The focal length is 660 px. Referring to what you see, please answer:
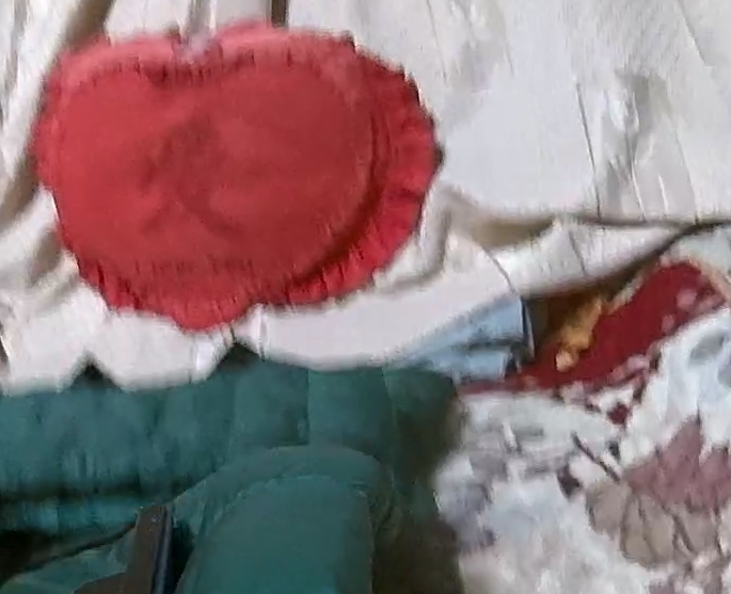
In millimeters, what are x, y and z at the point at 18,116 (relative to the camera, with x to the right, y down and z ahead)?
(-432, -244, 743)

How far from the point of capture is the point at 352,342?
62.7cm

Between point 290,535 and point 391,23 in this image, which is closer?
point 290,535

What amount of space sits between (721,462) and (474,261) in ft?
1.185

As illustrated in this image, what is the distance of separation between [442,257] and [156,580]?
614 millimetres

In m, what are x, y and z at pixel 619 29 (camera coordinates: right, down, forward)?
(0.291, -0.291, 0.647)

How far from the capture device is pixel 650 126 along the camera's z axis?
0.630 metres

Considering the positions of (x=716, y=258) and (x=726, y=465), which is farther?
(x=716, y=258)

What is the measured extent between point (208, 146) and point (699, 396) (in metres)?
0.503

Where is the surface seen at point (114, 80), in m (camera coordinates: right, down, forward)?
(-0.257, -0.238, 0.644)

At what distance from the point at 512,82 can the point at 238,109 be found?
29.6 centimetres

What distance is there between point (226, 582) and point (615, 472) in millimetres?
402

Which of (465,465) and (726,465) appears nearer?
(726,465)

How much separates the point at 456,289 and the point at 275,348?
18.8cm

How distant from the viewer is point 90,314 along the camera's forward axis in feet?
2.394

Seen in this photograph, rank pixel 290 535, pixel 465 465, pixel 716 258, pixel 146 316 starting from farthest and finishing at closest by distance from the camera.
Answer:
pixel 146 316
pixel 716 258
pixel 465 465
pixel 290 535

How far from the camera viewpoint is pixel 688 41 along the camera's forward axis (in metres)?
0.648

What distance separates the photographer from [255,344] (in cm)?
65.4

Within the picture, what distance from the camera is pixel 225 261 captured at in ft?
2.216

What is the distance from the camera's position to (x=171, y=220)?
26.10 inches

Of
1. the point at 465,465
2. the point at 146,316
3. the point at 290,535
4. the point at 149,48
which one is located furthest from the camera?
the point at 146,316

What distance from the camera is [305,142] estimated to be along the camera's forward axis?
64.8 centimetres

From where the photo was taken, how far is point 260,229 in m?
0.666
